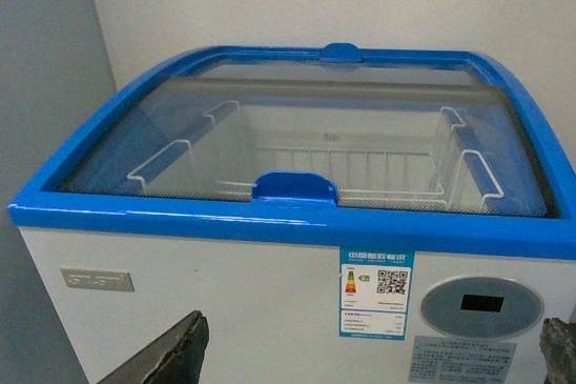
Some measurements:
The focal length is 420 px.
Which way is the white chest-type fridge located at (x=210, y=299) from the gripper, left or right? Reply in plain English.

Left, as far as I can tell.

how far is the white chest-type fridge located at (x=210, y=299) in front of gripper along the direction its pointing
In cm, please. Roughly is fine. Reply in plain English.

Still 25 centimetres.

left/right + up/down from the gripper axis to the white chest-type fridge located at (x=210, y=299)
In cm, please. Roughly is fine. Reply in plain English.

Move the gripper 13 centimetres left and 18 centimetres down.

